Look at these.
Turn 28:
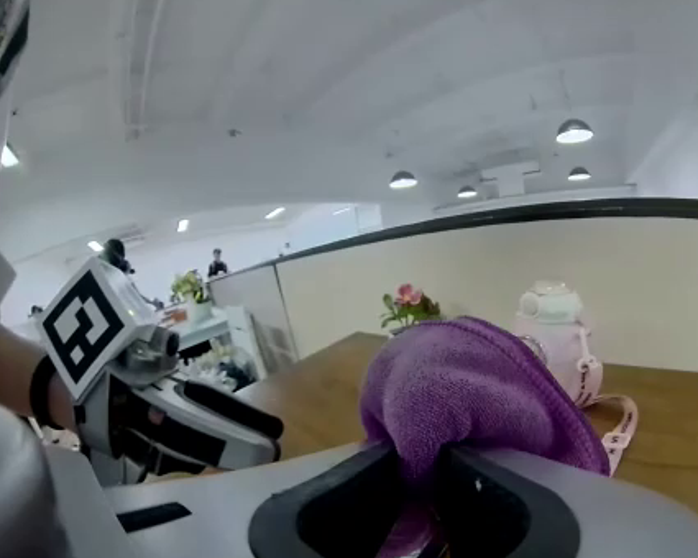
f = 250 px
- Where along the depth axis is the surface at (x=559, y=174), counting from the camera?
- 3.59 meters, roughly.
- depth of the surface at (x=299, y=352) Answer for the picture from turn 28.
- 1.15 meters from the camera.
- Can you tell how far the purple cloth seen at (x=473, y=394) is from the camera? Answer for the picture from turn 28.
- I'd say 0.08 meters.
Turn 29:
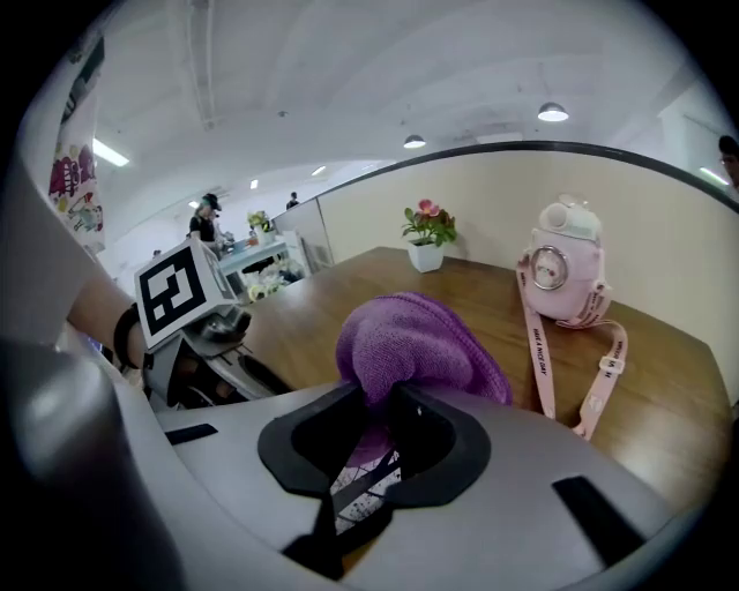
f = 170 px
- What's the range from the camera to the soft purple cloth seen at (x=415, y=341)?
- 0.10 meters, roughly.
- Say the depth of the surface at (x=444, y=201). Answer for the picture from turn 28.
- 5.99 meters, roughly.
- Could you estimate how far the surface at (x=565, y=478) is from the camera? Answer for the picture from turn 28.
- Around 0.04 meters.
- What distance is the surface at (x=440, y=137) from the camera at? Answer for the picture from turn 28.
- About 4.71 meters from the camera.
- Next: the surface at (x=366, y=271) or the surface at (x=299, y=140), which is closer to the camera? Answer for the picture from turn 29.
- Pretty sure it's the surface at (x=366, y=271).
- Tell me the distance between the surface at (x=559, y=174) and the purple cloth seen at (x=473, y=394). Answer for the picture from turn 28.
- Roughly 5.64 meters.
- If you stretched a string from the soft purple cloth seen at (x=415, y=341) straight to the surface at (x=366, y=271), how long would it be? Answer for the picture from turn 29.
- Looks like 0.39 meters.
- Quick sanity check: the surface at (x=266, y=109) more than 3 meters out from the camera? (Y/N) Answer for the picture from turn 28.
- Y
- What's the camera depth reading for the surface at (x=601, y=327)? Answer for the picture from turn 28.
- 0.27 meters, roughly.
